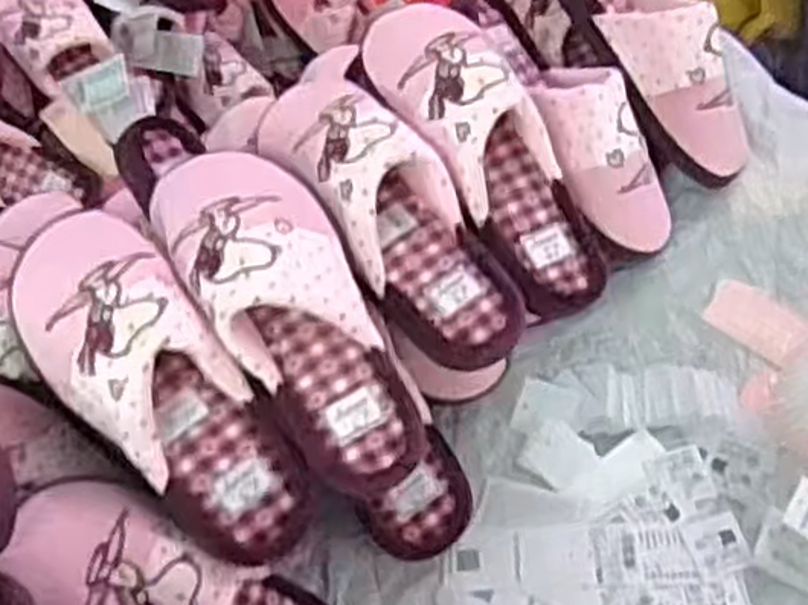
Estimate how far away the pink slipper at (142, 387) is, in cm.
62.3
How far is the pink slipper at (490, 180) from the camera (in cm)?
71.7
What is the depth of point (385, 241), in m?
0.653
